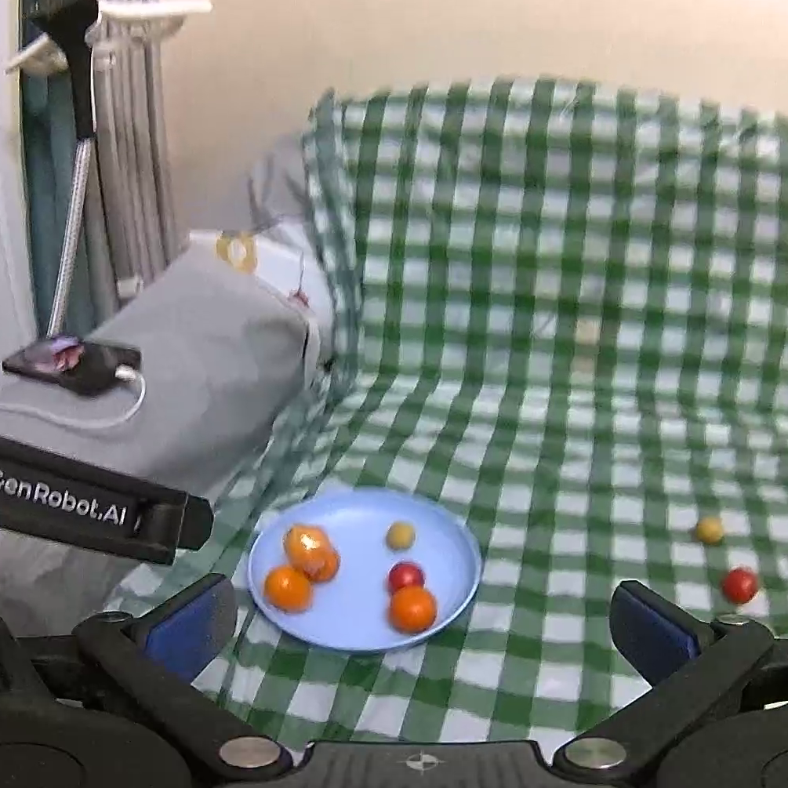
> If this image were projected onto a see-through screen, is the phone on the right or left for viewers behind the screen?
right
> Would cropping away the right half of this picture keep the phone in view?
yes
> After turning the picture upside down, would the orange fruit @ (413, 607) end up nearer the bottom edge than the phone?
no
